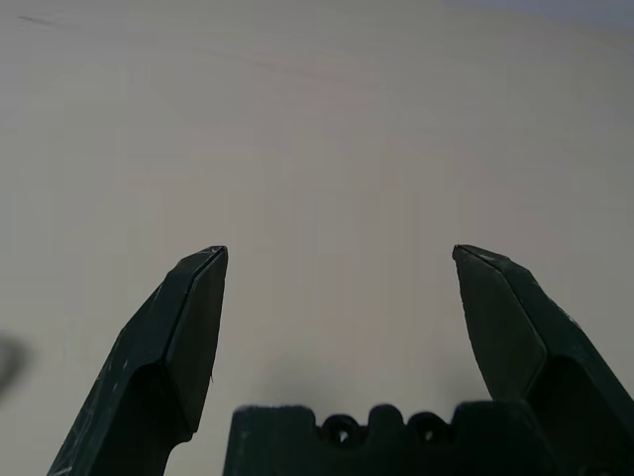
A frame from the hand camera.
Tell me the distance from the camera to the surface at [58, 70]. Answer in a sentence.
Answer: I'd say 445 millimeters.
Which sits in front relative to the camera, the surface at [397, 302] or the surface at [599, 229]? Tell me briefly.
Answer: Closer: the surface at [397, 302]
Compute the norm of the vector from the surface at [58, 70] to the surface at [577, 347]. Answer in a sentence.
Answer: It's about 547 millimeters.
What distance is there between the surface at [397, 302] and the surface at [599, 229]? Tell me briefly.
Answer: 180 millimeters
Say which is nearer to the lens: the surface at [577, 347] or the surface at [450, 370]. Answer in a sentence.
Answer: The surface at [577, 347] is in front.
